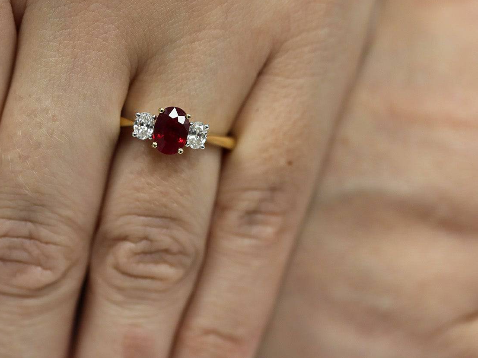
In camera coordinates, the red gemstone has a depth of 16.4 cm.
